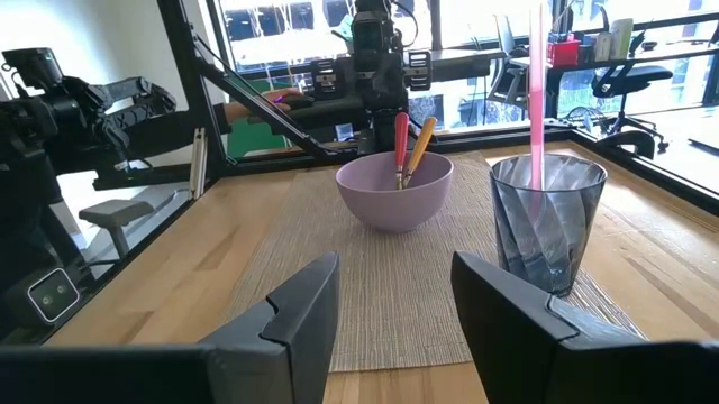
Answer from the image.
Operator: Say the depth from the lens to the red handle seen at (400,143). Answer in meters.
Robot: 0.519 meters
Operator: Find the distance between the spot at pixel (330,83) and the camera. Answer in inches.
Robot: 22.6 inches
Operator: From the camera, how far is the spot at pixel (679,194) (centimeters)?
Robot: 48.0 centimeters
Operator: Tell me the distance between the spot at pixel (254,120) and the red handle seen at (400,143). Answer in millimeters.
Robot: 358 millimeters
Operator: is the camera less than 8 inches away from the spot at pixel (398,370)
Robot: no
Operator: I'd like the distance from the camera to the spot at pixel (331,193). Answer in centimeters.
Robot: 63.4 centimeters
